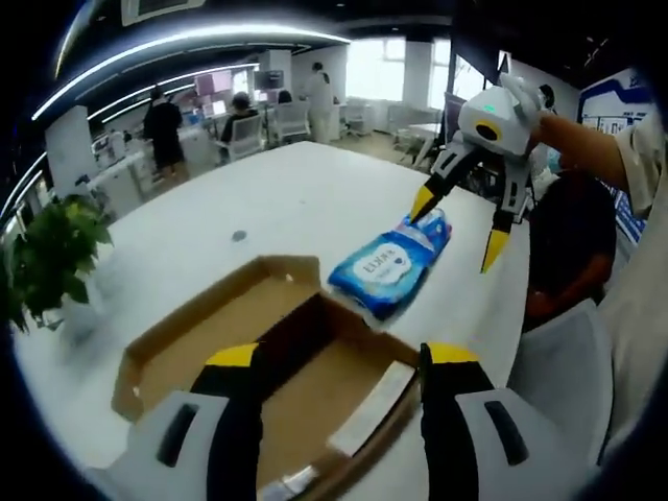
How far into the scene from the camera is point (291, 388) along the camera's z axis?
236mm

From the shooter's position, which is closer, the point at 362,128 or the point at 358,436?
the point at 358,436

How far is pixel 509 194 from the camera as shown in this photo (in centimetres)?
17.8

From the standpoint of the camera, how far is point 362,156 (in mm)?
937

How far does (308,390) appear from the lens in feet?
0.771

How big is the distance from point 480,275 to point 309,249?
0.364 metres

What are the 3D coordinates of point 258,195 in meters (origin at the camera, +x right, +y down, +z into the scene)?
(-0.256, -0.162, 0.624)

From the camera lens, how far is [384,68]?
3695mm

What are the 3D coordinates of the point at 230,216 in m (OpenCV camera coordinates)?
(-0.304, -0.087, 0.538)

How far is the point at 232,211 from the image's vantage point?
55.8cm

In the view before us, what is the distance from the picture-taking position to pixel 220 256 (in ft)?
1.381

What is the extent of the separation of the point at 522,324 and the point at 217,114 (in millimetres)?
3663

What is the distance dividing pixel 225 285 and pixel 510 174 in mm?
417

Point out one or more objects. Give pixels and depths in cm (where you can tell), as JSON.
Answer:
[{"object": "potted plant", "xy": [46, 255]}, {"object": "white worktop", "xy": [283, 192], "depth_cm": 63.7}, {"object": "lid", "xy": [214, 324], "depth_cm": 28.5}, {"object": "open shoe box", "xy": [314, 391], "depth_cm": 23.5}, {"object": "blue wipes pack", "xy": [391, 262], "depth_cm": 36.7}]

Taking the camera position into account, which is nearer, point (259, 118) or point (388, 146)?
point (259, 118)

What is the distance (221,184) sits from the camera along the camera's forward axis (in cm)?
70.5

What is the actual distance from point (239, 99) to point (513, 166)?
2.489 metres

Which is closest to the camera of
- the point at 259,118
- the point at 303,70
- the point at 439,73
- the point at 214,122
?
the point at 259,118
